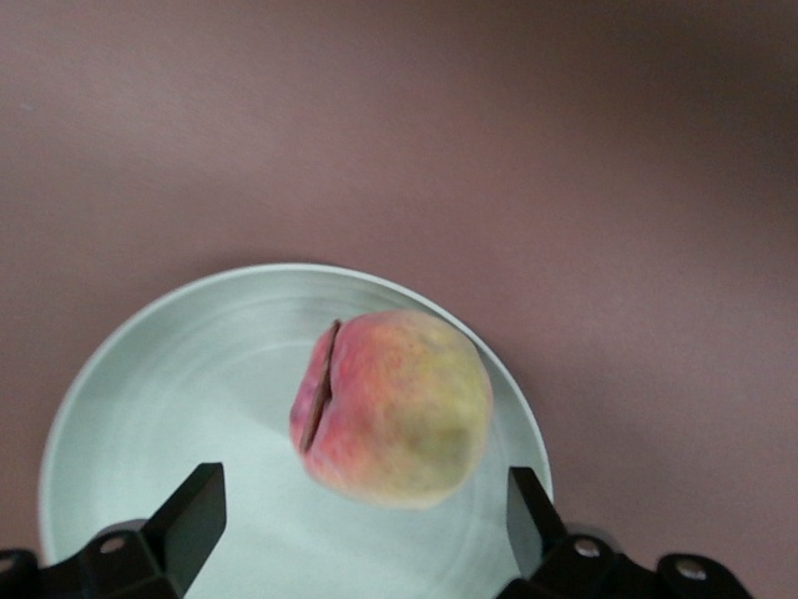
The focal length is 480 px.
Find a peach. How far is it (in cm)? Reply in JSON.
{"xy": [392, 406], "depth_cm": 15.8}
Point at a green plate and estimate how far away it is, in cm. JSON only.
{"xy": [187, 374], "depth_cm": 22.5}
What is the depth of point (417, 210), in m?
0.227
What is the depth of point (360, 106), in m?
0.223
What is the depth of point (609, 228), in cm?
22.9
